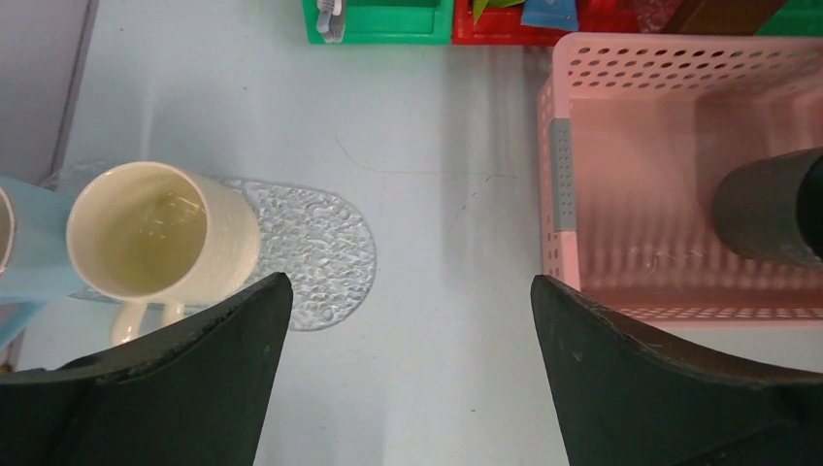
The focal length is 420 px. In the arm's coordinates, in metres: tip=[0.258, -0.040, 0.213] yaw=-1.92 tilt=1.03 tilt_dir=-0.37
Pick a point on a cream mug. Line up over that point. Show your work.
Cream mug: pixel (161, 230)
Spot straight below the gripper: (404, 294)
Error right in the image ≈ -0.202 m
Error up in the image ≈ 0.051 m
Image right, in the arm's axes = (cos(yaw), sin(yaw)) = (cos(-1.92), sin(-1.92)) = (-0.342, -0.940)
Image up, in the arm's axes = (-sin(yaw), cos(yaw)) = (0.940, -0.342)
Move = error right × image right + error up × image up = -0.202 × (-0.342, -0.940) + 0.051 × (0.940, -0.342) = (0.117, 0.172) m
Goal = tip + move = (0.258, -0.040) + (0.117, 0.172) = (0.375, 0.132) m
Distance to move = √(0.117² + 0.172²) = 0.208 m
Lined up already (within 0.02 m)? 0.208 ≥ 0.02, so no
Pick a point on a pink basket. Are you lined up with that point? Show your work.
Pink basket: pixel (670, 107)
Spot straight below the gripper: (404, 294)
Error right in the image ≈ 0.244 m
Error up in the image ≈ 0.170 m
Image right, in the arm's axes = (cos(yaw), sin(yaw)) = (cos(-1.92), sin(-1.92)) = (-0.342, -0.940)
Image up, in the arm's axes = (-sin(yaw), cos(yaw)) = (0.940, -0.342)
Move = error right × image right + error up × image up = 0.244 × (-0.342, -0.940) + 0.170 × (0.940, -0.342) = (0.076, -0.287) m
Goal = tip + move = (0.258, -0.040) + (0.076, -0.287) = (0.334, -0.327) m
Distance to move = √(0.076² + (-0.287)²) = 0.297 m
Lined up (within 0.02 m)? 0.297 ≥ 0.02, so no
